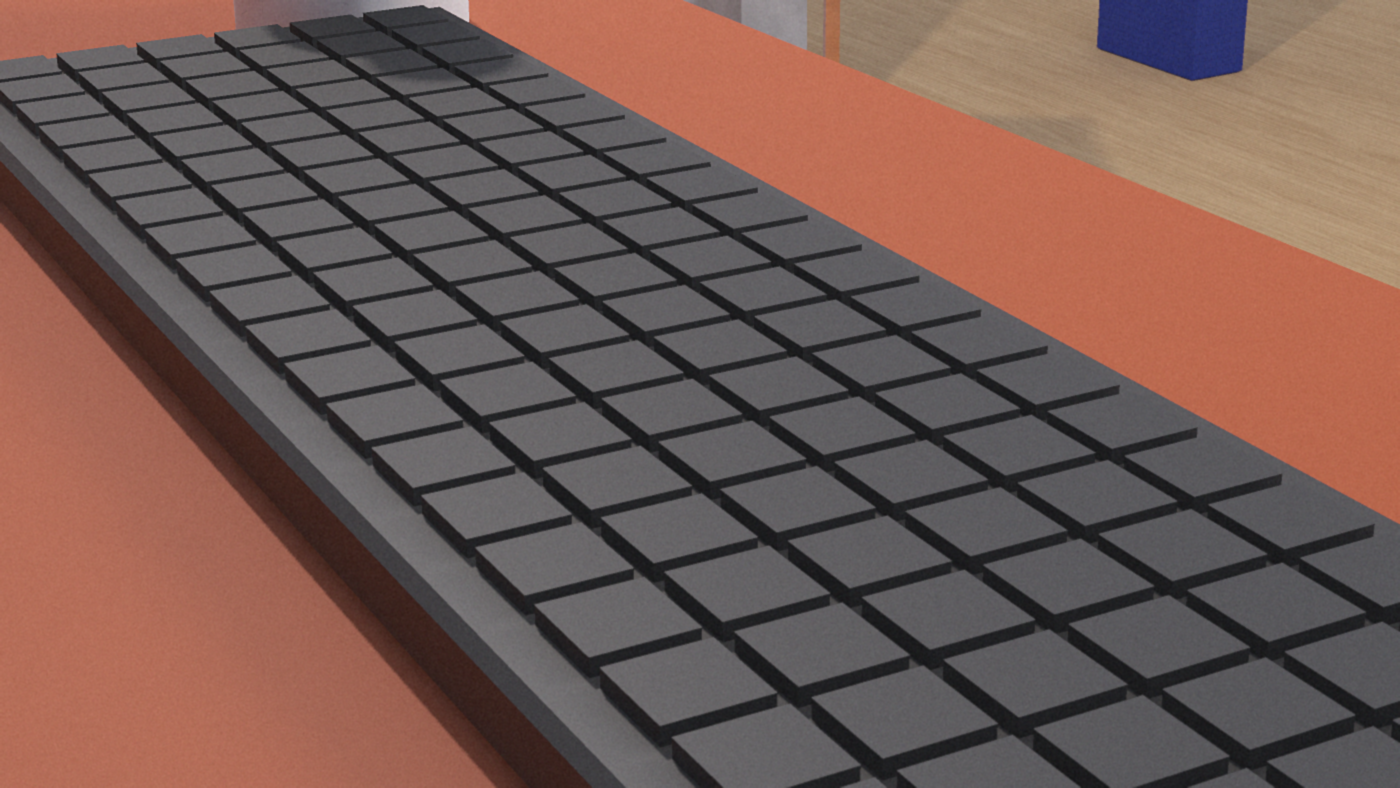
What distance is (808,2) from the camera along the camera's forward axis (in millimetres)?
4170

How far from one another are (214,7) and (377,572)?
375 millimetres

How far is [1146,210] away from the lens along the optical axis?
1.694 feet

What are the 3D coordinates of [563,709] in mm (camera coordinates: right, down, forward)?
(-17, 38, 300)

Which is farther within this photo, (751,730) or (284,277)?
(284,277)

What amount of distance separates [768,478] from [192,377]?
0.365ft

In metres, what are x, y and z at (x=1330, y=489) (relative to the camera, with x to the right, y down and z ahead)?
(0.091, 0.014, 0.357)

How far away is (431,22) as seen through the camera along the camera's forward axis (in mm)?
599

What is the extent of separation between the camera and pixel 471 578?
1.092 ft

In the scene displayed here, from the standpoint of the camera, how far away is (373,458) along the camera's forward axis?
366 mm

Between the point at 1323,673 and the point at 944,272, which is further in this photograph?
the point at 944,272

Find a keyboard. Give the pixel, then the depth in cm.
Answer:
[690,438], 36.8 cm

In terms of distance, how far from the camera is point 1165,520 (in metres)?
0.341

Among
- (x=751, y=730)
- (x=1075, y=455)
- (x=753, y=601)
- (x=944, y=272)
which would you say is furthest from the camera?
(x=944, y=272)

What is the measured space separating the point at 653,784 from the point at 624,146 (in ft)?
0.789

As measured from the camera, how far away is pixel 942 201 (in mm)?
523

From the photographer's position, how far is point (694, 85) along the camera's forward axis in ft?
1.991
